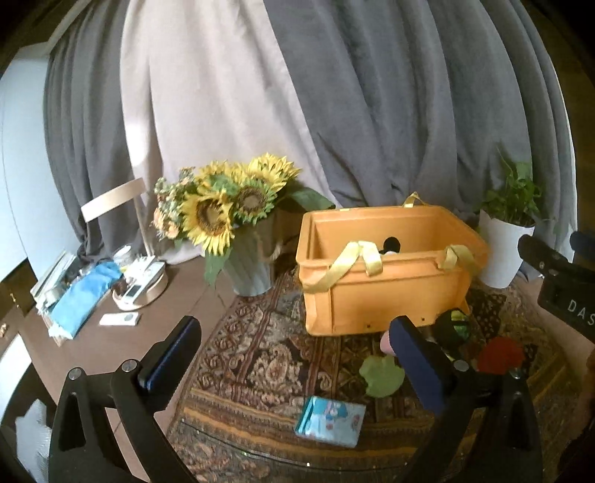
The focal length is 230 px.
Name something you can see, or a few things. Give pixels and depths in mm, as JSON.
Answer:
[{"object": "blue card", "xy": [331, 420], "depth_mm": 203}, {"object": "desk", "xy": [178, 294], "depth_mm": 509}, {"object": "orange bin", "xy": [387, 294], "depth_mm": 308}, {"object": "flat green plush", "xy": [381, 375], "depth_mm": 239}, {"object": "patterned rug", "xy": [260, 353], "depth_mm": 333}]

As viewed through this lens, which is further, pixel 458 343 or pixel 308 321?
pixel 308 321

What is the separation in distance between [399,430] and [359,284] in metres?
0.21

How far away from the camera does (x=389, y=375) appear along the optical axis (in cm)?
23.9

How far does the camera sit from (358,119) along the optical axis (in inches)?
15.16

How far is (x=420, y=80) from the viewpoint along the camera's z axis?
31.3cm

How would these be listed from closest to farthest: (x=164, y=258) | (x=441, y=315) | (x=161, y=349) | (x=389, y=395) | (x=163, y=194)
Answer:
1. (x=161, y=349)
2. (x=389, y=395)
3. (x=441, y=315)
4. (x=163, y=194)
5. (x=164, y=258)

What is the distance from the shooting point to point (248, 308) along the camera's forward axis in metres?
0.43

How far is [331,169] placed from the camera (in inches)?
21.34

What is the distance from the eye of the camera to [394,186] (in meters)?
0.48

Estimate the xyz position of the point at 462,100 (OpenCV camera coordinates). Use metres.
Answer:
(0.387, -0.351, 0.329)

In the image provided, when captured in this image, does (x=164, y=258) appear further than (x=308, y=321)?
Yes

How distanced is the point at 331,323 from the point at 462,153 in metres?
0.51

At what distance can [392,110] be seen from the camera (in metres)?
0.37

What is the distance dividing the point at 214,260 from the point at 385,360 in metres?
0.28

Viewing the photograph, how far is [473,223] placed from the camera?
484 millimetres

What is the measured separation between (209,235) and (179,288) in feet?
0.95

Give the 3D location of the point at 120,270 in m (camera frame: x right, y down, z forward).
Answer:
(-0.596, 0.063, 0.613)
